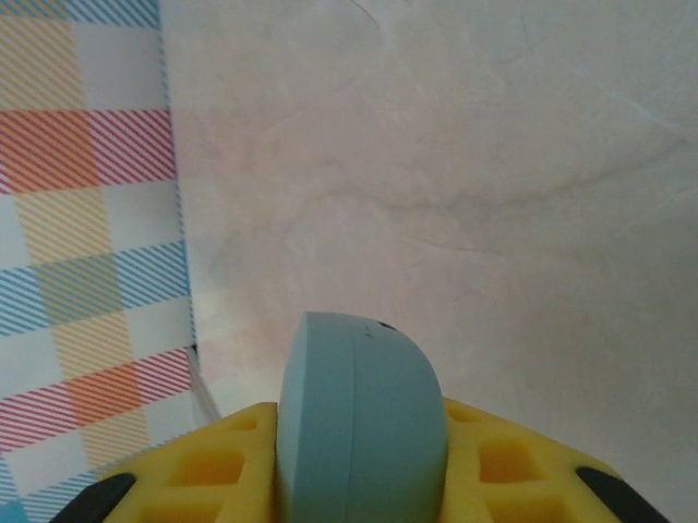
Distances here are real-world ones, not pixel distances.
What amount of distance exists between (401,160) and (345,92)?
4.7 centimetres

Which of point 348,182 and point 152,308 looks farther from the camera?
point 152,308

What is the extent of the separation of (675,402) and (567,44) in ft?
0.293

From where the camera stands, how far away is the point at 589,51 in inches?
3.94

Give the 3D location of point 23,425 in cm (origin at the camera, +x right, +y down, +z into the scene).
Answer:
(-42.9, 21.8, 56.8)

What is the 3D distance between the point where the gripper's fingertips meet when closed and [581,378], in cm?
6.9

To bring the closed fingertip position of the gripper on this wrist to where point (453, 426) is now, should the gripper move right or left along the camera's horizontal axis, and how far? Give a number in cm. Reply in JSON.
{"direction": "right", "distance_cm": 1.8}

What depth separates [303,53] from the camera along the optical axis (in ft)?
0.680

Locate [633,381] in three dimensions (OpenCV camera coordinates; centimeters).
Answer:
(7.2, 3.0, 10.6)

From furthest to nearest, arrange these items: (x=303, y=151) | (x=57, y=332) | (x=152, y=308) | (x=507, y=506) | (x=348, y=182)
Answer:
(x=152, y=308) → (x=57, y=332) → (x=303, y=151) → (x=348, y=182) → (x=507, y=506)

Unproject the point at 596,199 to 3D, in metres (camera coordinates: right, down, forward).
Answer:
(0.062, -0.016, 0.105)

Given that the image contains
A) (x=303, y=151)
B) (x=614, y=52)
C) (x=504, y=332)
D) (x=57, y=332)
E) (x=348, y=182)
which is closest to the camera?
(x=614, y=52)

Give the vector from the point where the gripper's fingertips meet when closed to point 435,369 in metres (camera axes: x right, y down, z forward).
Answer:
(0.035, 0.007, 0.076)

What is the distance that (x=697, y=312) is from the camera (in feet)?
0.302

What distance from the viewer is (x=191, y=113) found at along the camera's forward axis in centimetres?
39.0

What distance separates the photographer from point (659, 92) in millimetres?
90

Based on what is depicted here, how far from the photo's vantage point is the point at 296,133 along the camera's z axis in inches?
9.02

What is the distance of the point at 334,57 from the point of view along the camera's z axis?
187 millimetres

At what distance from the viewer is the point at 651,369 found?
10.2 cm

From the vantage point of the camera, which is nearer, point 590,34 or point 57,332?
point 590,34

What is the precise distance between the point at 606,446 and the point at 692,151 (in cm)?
7.8

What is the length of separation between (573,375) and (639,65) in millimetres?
79

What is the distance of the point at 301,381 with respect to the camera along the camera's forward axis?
6.9 centimetres

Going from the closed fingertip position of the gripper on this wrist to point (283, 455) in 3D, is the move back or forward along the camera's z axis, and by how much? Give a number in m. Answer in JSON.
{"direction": "back", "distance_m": 0.026}

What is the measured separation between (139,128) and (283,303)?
1.189ft

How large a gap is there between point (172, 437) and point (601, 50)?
77.7 cm
